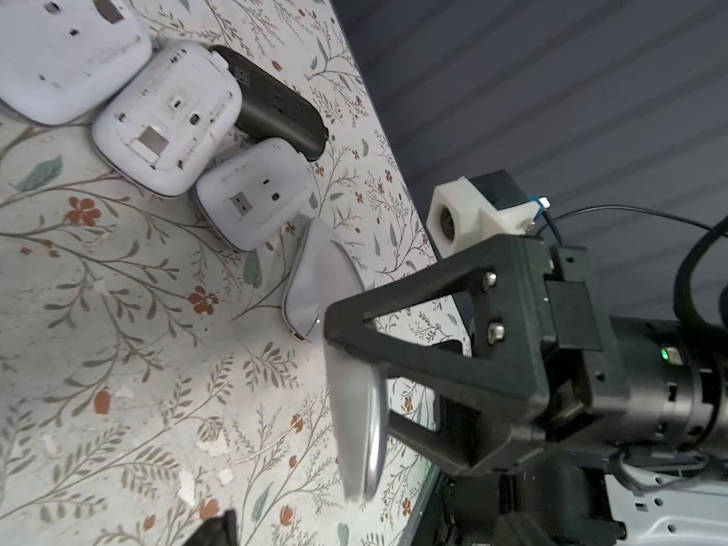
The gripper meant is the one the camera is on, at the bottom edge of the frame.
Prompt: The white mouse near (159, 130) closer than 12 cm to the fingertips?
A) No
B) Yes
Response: A)

